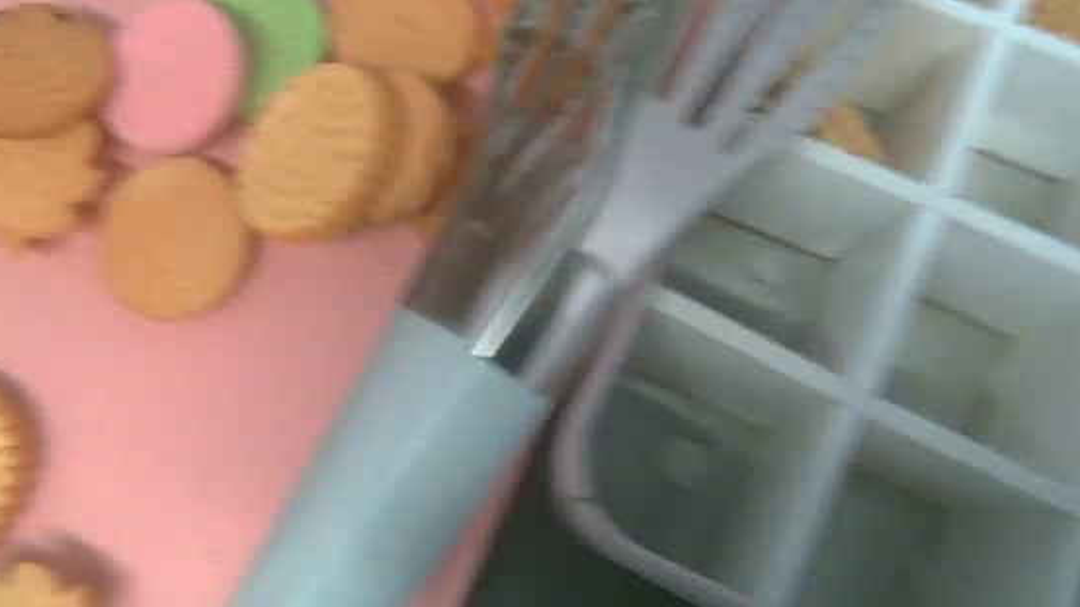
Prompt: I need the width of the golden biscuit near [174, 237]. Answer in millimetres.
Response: 37 millimetres

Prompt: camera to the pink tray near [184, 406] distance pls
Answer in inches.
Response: 8.3 inches

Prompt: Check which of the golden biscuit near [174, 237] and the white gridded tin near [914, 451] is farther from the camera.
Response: the golden biscuit

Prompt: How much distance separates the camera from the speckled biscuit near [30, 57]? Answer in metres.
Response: 0.222 metres

